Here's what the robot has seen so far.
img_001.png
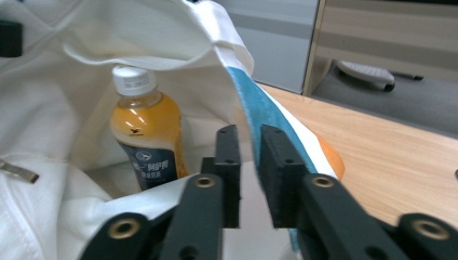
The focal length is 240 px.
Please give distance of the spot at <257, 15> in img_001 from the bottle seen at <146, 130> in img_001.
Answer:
Approx. 137.9 centimeters.
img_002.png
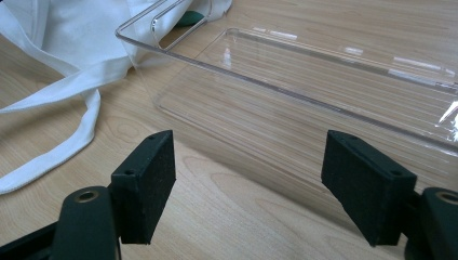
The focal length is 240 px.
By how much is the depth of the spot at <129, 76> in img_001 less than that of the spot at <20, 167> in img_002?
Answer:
2.9 centimeters.
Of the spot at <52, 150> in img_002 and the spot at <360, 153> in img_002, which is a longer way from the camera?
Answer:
The spot at <52, 150> in img_002.
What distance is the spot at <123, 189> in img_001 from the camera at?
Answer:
Approx. 28.2 centimeters.
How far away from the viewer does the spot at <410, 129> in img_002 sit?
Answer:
Approx. 18.8 centimeters.
